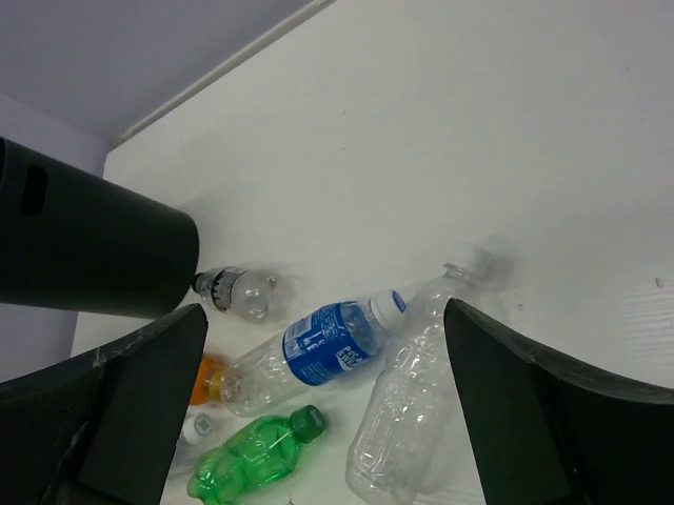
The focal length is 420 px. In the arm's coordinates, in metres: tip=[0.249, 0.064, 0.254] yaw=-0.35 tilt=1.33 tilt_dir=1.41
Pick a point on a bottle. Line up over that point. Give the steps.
Bottle: at (260, 455)
Where the gripper would land: (514, 369)
Gap right in the picture ~ -0.232 m
Gap up in the picture ~ -0.064 m
Picture right, in the arm's axes = (cos(yaw), sin(yaw)) = (cos(-0.35), sin(-0.35)) = (0.939, -0.343)
Picture up, in the arm's axes = (-sin(yaw), cos(yaw)) = (0.343, 0.939)
Move = gap right * picture right + gap up * picture up = -0.232 * (0.939, -0.343) + (-0.064) * (0.343, 0.939) = (-0.240, 0.019) m
New position = tip + move = (0.249, 0.064) + (-0.240, 0.019) = (0.009, 0.083) m
Length of the move = sqrt((-0.240)**2 + 0.019**2) = 0.241 m
Lined up before moving (within 0.02 m)? 0.241 >= 0.02, so no
